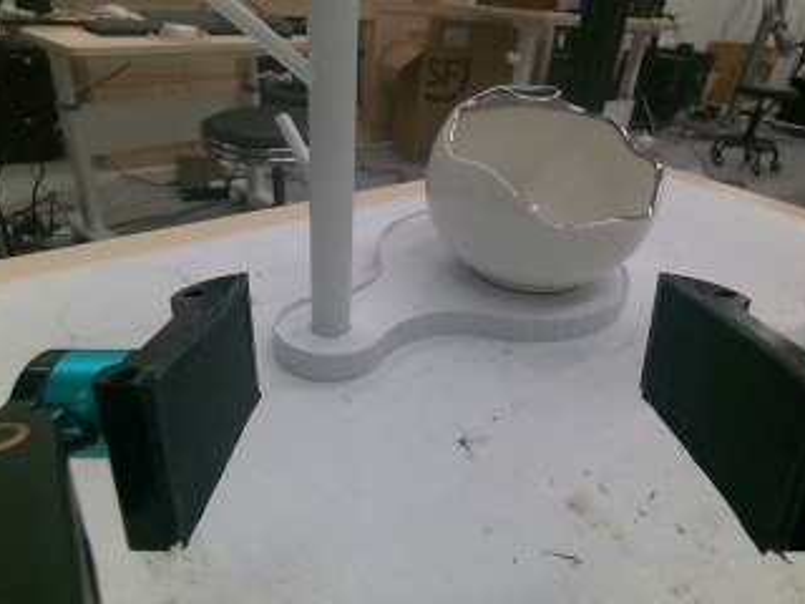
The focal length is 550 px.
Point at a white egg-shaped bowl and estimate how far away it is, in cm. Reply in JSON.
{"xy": [542, 179], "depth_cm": 37.2}
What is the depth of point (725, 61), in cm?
367.3
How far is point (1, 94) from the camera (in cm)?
209.8
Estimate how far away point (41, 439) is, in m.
0.06
